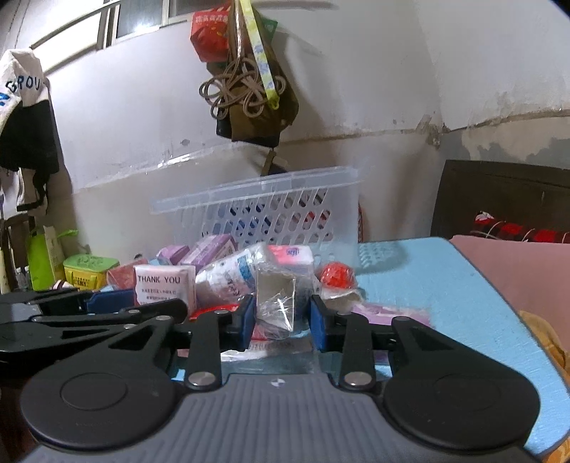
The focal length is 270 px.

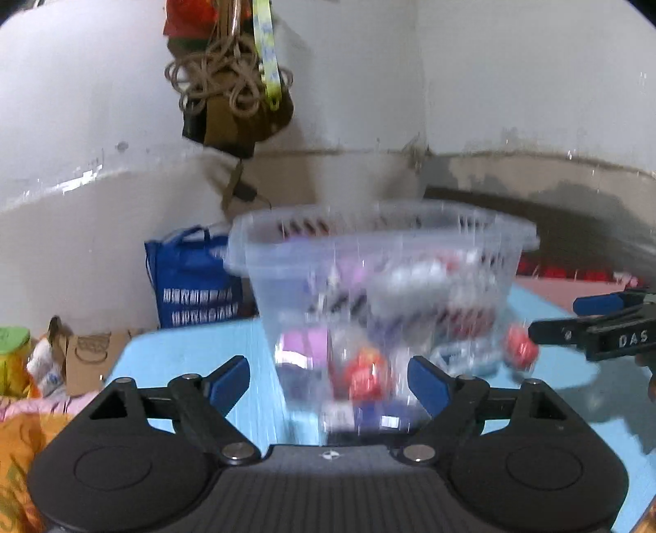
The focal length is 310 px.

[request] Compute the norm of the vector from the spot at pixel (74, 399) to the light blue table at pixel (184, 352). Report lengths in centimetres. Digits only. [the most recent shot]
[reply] 55.9
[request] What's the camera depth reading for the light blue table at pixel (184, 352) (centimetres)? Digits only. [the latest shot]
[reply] 30.9
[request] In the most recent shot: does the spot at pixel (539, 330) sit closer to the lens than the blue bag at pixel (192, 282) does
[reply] yes
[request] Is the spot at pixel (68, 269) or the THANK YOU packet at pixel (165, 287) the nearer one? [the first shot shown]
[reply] THANK YOU packet at pixel (165, 287)
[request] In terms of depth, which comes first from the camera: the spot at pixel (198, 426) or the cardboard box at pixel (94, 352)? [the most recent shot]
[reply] spot at pixel (198, 426)
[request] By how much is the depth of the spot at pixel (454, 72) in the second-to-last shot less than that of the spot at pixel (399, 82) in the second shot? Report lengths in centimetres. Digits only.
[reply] 21.1
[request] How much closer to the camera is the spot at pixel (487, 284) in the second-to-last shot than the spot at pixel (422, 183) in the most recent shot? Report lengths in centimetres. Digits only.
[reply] 105.3
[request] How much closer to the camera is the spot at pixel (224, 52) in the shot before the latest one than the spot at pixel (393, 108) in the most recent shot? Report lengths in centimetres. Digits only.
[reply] 30.7
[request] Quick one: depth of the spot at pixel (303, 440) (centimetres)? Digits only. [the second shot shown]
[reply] 20.2
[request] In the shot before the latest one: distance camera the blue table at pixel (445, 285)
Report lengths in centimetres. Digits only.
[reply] 24.7
